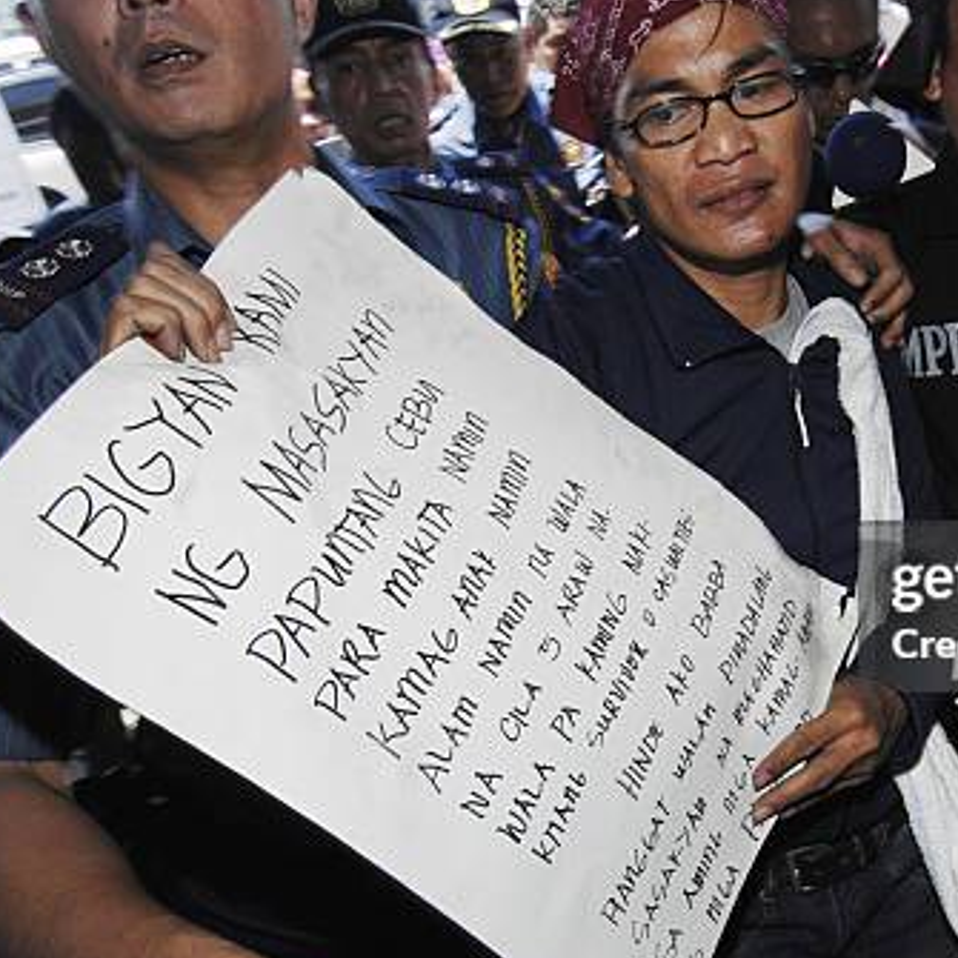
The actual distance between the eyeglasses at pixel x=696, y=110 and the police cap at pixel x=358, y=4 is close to 58.5 inches.
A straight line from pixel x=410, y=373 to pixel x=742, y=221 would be 13.0 inches long.
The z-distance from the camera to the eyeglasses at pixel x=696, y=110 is 47.5 inches.
